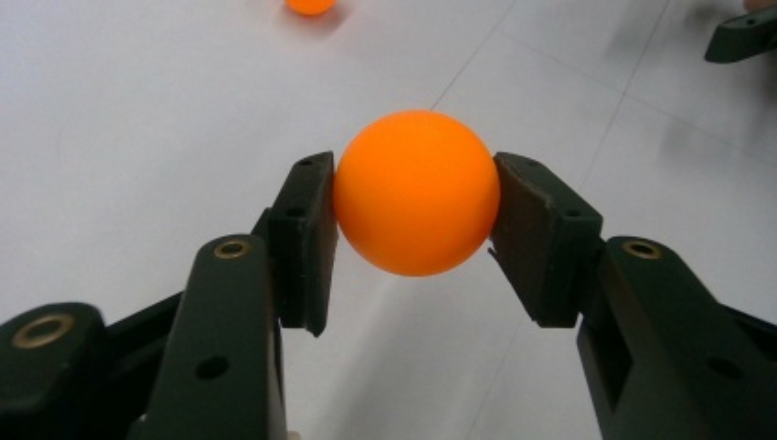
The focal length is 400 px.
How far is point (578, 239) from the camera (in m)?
0.080
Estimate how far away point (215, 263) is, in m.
0.073
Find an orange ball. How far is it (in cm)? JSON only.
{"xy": [416, 178], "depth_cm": 9.3}
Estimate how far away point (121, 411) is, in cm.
6.4
